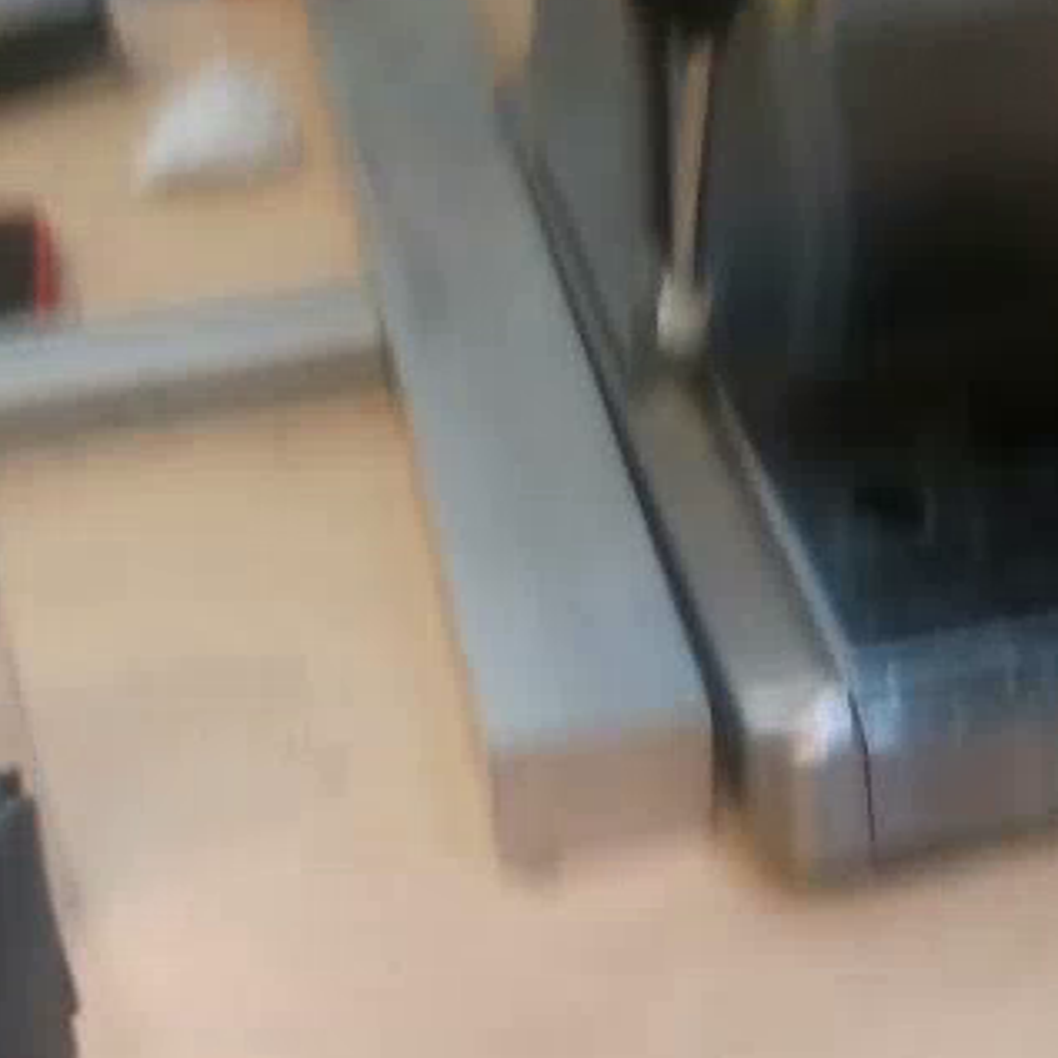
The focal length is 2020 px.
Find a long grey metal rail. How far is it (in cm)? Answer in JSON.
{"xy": [515, 555], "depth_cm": 48.8}
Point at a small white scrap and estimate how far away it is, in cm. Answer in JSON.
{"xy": [215, 128], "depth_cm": 69.1}
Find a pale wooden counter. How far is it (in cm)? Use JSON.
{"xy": [282, 922], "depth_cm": 47.0}
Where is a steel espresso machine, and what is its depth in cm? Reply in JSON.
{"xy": [1049, 88], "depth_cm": 51.5}
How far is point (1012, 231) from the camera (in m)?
0.53
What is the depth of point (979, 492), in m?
0.49
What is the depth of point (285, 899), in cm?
47.5
